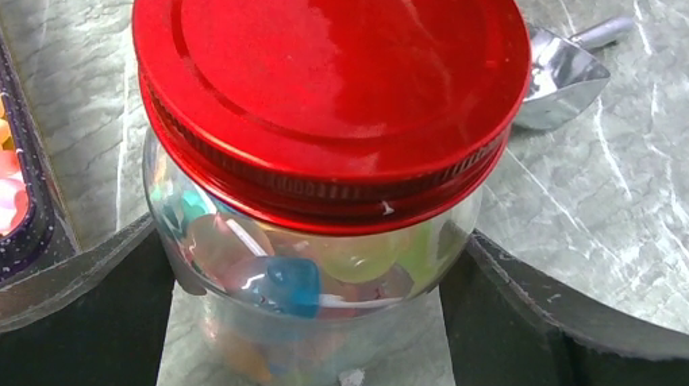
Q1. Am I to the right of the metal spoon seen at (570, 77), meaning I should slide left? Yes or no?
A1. no

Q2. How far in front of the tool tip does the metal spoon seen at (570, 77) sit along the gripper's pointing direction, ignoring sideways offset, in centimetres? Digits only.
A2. 9.8

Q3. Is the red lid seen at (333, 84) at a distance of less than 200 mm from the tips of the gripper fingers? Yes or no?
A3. yes

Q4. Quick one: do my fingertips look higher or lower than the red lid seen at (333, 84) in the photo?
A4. lower

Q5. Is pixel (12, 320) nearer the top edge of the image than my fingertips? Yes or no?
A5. no

